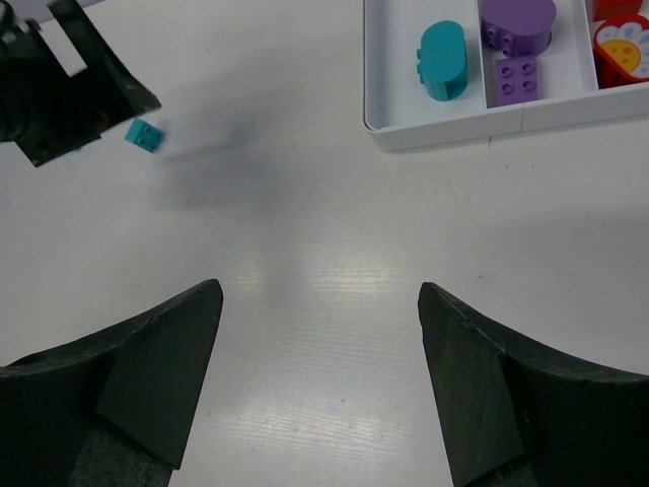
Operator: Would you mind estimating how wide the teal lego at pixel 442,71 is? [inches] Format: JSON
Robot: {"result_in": 1.6}
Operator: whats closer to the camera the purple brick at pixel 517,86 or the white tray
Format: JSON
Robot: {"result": "purple brick"}
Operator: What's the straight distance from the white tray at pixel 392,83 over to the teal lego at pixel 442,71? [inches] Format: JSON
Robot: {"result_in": 2.6}
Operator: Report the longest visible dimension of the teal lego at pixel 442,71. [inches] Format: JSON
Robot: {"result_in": 2.7}
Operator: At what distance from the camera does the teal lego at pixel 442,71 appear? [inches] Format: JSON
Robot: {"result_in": 13.7}
